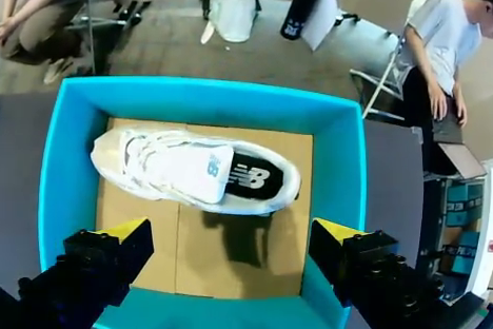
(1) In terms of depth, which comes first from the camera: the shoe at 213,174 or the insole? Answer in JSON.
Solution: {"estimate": "shoe"}
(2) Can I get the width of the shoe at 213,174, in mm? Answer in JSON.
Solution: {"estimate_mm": 76}
